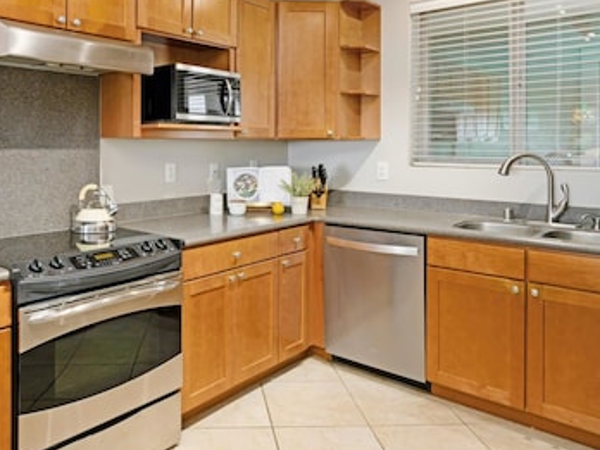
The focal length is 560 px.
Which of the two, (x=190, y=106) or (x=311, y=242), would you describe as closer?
(x=190, y=106)

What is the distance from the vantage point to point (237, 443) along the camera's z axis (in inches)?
102

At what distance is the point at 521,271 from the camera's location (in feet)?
9.10

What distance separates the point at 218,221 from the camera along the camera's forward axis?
3.06 metres

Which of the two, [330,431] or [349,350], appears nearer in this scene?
[330,431]

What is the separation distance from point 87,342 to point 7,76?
125 centimetres

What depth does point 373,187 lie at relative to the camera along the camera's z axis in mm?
3846

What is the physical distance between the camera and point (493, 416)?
3.01m

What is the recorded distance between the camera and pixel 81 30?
7.25ft

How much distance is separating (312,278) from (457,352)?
0.86 meters

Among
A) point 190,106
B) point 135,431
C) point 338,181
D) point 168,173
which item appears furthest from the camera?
point 338,181

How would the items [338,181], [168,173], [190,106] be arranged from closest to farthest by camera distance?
[190,106], [168,173], [338,181]

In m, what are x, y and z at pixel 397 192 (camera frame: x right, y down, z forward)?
(0.61, -0.22, 3.75)

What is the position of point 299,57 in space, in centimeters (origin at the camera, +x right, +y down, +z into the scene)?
(-1, -106, 347)

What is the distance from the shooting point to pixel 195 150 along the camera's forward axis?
3.37 meters

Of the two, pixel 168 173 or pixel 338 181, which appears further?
pixel 338 181

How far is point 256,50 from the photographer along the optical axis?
3.27 meters

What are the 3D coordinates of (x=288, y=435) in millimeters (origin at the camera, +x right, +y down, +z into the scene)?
(-67, 969, 2686)

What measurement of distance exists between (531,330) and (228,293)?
1.40 m

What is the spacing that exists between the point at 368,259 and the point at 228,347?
0.92 m

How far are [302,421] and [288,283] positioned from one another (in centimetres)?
74

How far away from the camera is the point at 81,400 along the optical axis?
2.03m

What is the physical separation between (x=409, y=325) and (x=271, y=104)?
150 cm
